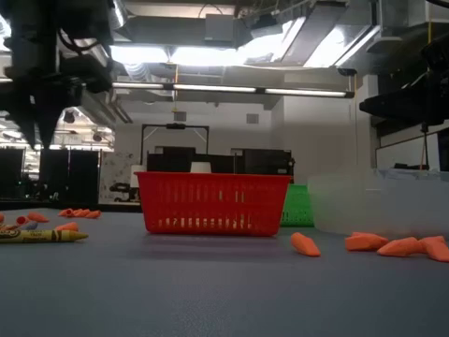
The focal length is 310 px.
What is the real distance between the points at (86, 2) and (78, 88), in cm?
12.0
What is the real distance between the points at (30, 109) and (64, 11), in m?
0.14
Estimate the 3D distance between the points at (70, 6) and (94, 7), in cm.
3.1
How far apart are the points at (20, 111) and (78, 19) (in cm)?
14.5
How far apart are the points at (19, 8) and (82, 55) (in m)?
0.12
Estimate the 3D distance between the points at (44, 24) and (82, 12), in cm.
5.2
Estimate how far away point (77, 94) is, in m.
0.46
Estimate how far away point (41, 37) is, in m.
0.39
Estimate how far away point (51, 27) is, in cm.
41.2
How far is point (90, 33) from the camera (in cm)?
42.4
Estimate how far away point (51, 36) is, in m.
0.41
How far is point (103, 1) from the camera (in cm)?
41.1
